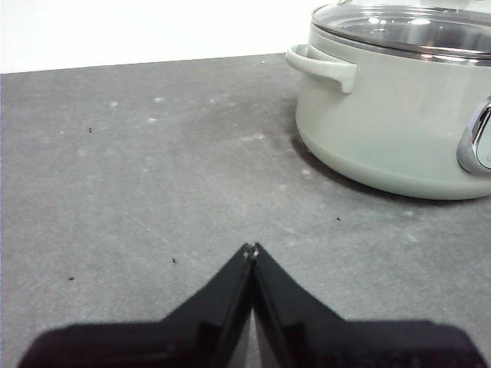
**Question:** alignment move for the pot at <394, 103>? I need it in inches.
**Answer:** Right: 4.4in; up: 1.4in

**Question:** alignment move for the lid at <435, 27>? I need it in inches.
**Answer:** Right: 8.7in; up: 4.0in

**Question:** From the fingertips, how far forward (along the gripper axis) is the lid at <435, 27>? I need it in inches.
**Answer:** 13.5in

**Question:** gripper pushed 15in where it points... still short of the pot at <394, 103>?
**Answer:** No

